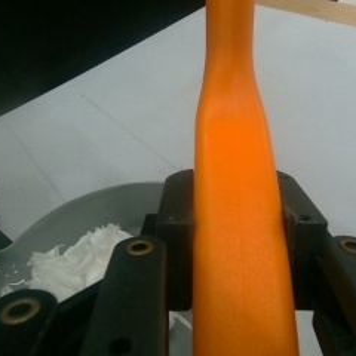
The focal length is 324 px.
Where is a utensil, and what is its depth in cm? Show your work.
Position in the image: (237, 184)
Endpoints: (193, 177), (276, 177)
Apparent size = 276 - 193 = 83 px
Actual size: about 2.3 cm
Distance = focal length * actual size / apparent size = 324 * 2.3 / 83 = 9.0 cm
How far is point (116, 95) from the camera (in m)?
0.387
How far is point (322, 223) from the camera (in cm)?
7.5
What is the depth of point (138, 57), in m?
0.443
